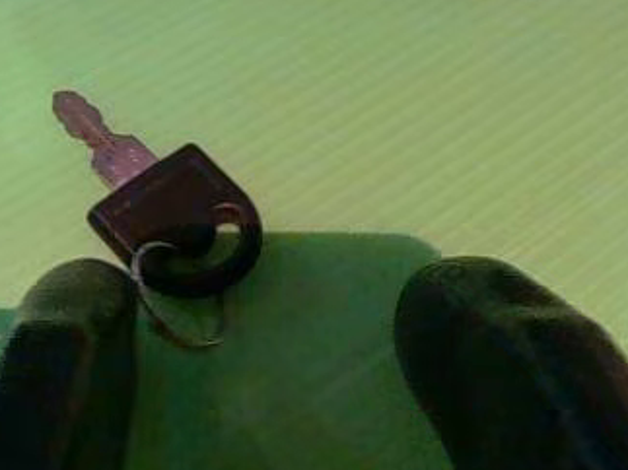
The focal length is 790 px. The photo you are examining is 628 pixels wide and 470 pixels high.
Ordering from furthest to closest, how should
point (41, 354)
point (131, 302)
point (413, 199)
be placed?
1. point (413, 199)
2. point (131, 302)
3. point (41, 354)

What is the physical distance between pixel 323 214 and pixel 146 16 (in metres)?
0.05

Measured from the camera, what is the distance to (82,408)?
0.07m

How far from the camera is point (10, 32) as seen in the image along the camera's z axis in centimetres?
12.9

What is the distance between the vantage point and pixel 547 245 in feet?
0.40

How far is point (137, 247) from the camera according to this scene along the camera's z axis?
0.360 ft

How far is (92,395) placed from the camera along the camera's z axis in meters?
0.08

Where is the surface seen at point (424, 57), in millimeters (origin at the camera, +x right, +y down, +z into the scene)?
(18, -30, 135)

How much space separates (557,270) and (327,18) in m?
0.06

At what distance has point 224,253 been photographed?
0.11 metres

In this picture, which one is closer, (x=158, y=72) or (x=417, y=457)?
(x=417, y=457)

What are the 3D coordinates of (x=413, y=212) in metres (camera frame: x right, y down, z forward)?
(0.015, -0.003, 0.120)

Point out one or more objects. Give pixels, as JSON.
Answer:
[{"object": "wire ring", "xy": [222, 323]}]

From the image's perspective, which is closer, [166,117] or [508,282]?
[508,282]

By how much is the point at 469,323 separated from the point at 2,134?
7.6cm

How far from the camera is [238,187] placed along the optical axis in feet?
0.38

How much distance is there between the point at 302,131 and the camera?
12.5 cm
